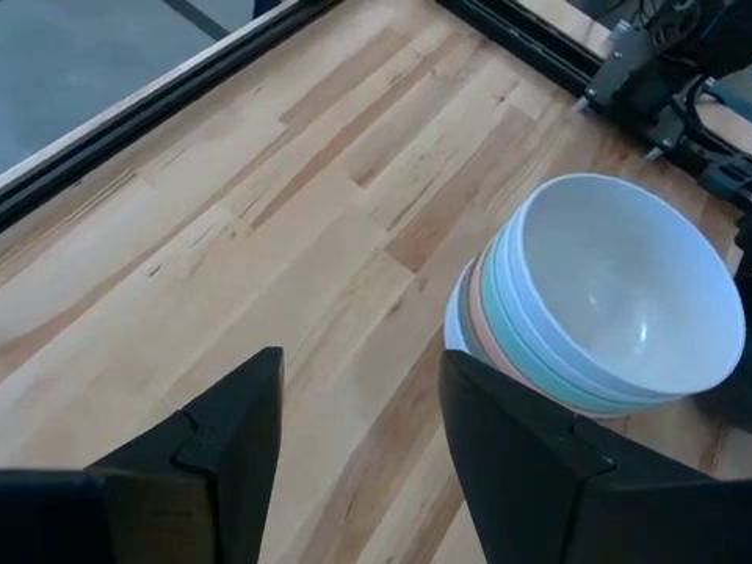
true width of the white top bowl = 15 centimetres.
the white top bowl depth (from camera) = 35 centimetres.
